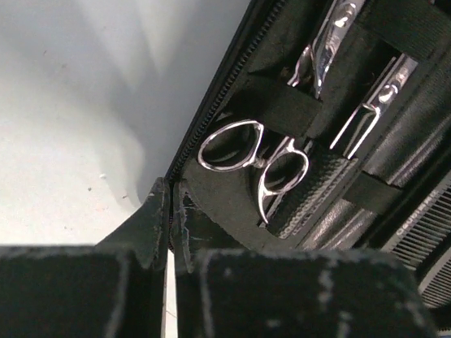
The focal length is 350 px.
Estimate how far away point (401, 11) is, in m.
0.13
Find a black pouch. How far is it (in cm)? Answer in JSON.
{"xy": [446, 128], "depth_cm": 16.0}
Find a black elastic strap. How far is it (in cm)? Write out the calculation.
Pixel: (371, 195)
Edge pixels: (365, 209), (379, 180)
Apparent span = sqrt((379 - 365)^2 + (209 - 180)^2) = 32 px
Real span: about 1.7 cm
Depth = focal length * real span / apparent span = 350 * 1.7 / 32 = 18.6 cm
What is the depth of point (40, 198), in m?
0.17
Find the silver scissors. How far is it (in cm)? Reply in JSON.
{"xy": [314, 62], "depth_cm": 13.4}
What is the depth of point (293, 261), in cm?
3.4
